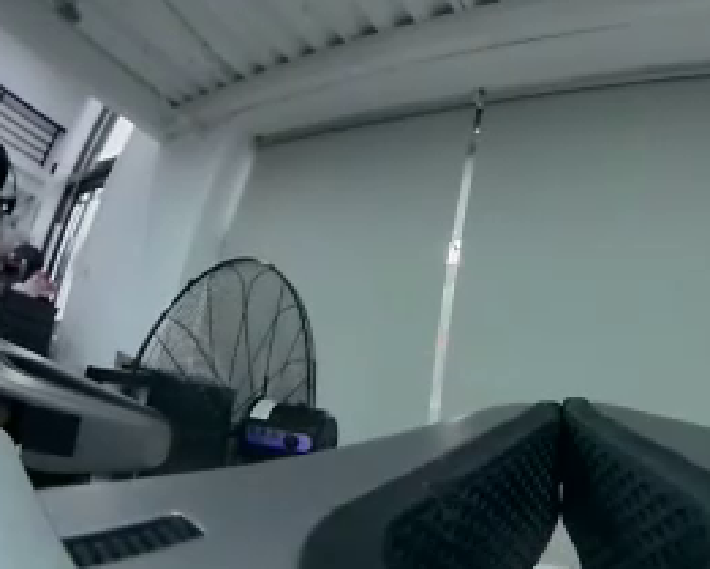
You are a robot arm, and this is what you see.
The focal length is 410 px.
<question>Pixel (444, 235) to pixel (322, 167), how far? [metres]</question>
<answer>Looks like 1.13 metres.</answer>
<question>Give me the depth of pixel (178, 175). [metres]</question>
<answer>It's about 3.65 metres away.</answer>
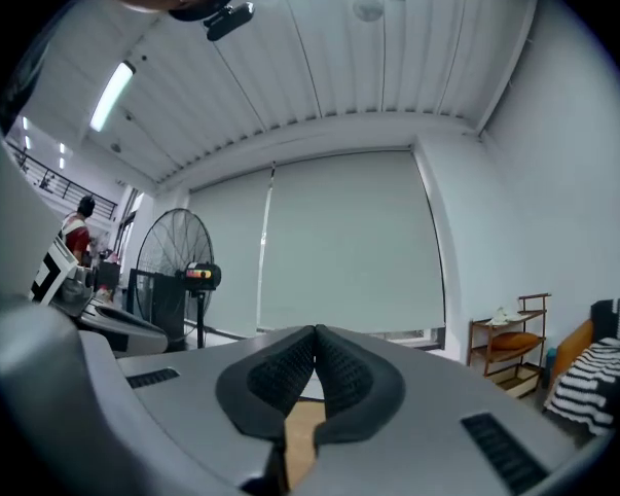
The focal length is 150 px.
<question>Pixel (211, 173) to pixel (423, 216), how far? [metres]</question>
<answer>Looks like 3.16 metres.</answer>
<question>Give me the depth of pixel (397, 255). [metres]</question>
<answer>It's about 1.40 metres away.</answer>
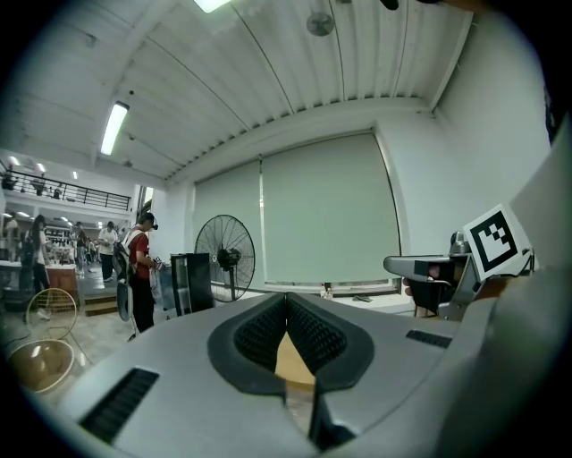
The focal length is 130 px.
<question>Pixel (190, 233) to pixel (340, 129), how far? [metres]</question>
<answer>Looks like 3.65 metres.</answer>
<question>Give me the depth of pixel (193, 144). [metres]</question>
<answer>It's about 2.10 metres away.</answer>
